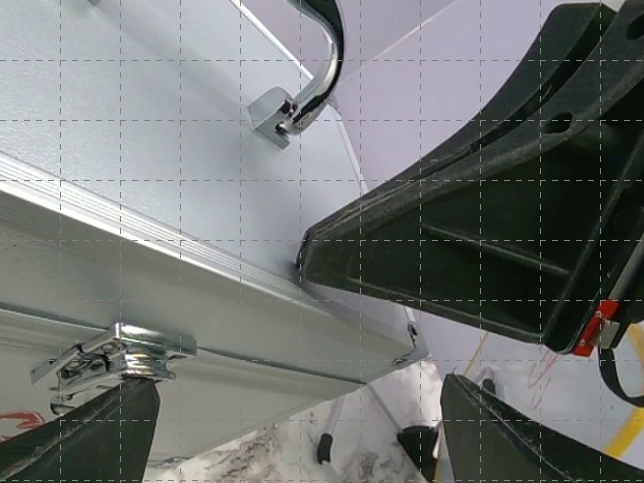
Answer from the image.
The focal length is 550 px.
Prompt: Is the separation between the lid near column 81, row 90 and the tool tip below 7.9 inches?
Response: yes

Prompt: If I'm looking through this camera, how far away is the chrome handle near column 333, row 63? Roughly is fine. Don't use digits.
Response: seven inches

